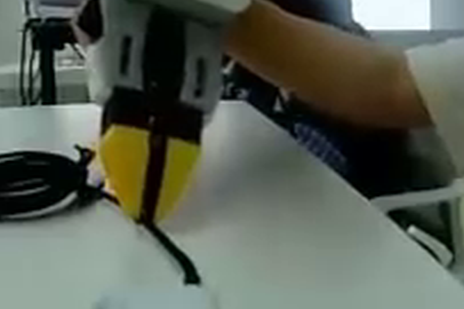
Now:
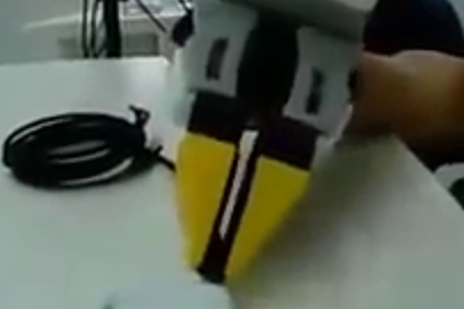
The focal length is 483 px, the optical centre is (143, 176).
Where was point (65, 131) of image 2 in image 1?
[12, 168]
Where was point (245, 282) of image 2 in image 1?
hidden
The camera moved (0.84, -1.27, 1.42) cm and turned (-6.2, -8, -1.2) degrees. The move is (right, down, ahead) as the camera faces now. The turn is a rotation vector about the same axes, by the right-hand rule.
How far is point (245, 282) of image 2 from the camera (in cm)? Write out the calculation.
Same point in image 1: hidden, so can't triangulate
Estimated depth: about 18.3 cm
